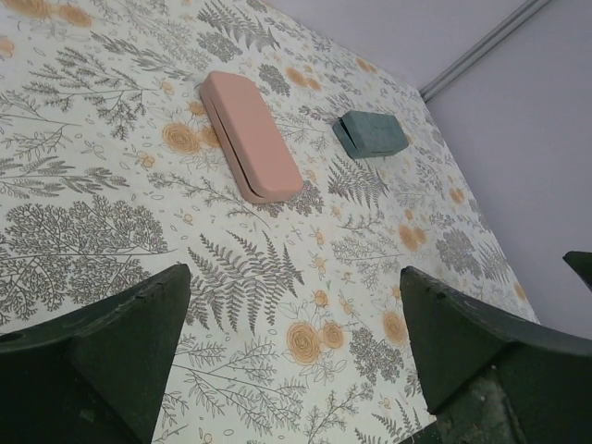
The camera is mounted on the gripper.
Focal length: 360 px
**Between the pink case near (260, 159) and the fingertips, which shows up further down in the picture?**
the fingertips

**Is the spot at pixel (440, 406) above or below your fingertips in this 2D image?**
below

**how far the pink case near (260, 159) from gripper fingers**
252 mm

